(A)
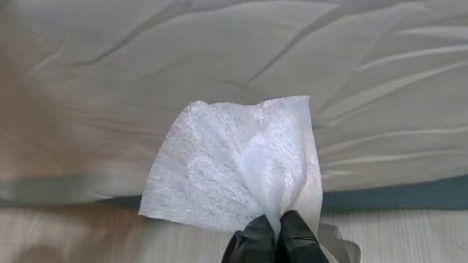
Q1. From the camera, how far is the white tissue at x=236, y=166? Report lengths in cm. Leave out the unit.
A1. 11.3

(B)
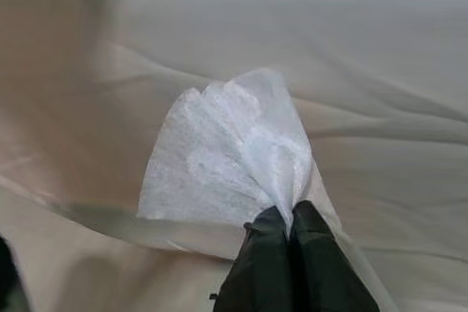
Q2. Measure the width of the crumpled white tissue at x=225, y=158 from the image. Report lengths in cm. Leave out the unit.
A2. 4.4

